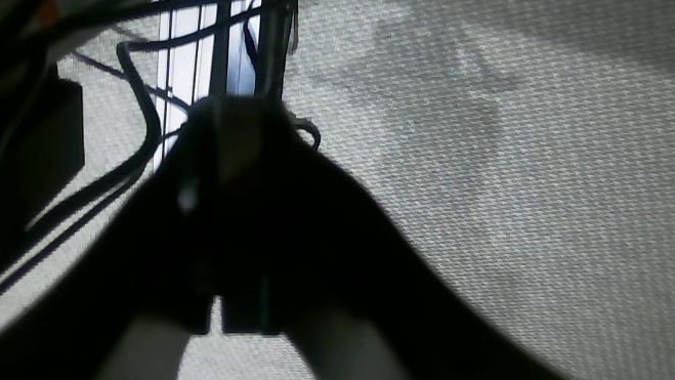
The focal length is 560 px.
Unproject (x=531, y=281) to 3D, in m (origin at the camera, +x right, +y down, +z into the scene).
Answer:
(0.243, 0.115, 0.781)

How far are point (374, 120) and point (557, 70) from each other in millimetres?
196

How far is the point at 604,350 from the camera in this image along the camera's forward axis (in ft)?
2.743

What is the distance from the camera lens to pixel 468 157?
68.8 cm

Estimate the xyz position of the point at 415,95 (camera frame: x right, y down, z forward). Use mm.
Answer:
(84, -107, 649)

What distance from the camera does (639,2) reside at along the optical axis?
1.905 ft

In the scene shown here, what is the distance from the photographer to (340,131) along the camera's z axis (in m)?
0.680

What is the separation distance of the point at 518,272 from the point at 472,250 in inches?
2.65

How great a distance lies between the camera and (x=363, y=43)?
0.618 metres

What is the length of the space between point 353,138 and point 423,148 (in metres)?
0.081

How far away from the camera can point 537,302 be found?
800 mm

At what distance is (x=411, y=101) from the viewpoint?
65.4 centimetres

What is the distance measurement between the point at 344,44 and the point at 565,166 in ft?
0.945

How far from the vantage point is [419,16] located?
599 millimetres

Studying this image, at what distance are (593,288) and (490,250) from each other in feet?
0.453

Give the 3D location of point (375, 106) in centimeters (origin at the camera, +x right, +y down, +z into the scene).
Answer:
(4.1, -9.8, 66.0)

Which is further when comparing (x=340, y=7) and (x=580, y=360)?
(x=580, y=360)

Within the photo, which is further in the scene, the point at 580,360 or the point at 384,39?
the point at 580,360

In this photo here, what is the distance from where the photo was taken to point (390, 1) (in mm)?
592

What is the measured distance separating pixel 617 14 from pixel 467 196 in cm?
24.9
